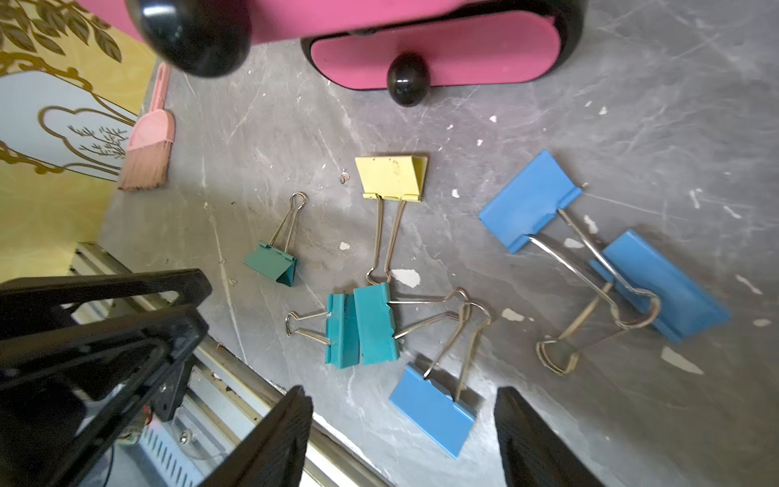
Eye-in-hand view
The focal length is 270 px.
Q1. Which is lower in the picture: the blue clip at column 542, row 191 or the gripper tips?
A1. The gripper tips

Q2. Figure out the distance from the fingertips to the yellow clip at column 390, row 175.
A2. About 5.9 inches

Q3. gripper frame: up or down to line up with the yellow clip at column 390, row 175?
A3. Up

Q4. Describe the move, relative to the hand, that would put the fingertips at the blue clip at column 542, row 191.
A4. Right 3.3 inches, then up 1.6 inches, then forward 3.8 inches

